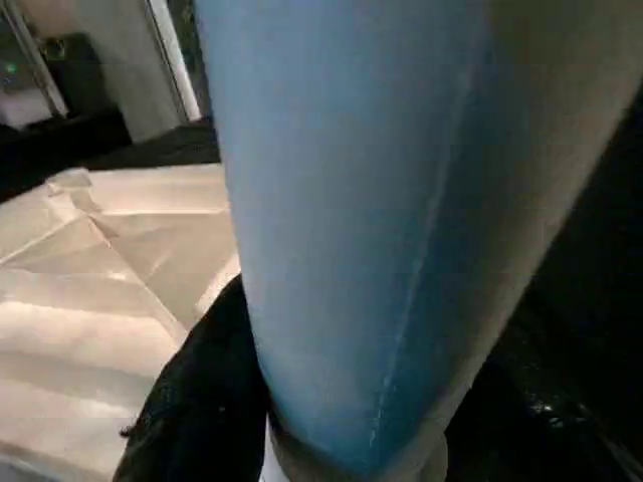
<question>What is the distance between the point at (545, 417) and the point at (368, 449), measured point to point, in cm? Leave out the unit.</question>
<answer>3.1</answer>
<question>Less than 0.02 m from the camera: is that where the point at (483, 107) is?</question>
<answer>Nope.</answer>
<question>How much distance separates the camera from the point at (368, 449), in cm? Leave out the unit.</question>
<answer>7.4</answer>
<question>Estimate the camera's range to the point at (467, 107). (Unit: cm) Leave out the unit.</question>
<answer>3.7</answer>
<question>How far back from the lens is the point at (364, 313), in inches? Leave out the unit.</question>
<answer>2.1</answer>
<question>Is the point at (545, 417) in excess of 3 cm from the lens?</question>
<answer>Yep.</answer>
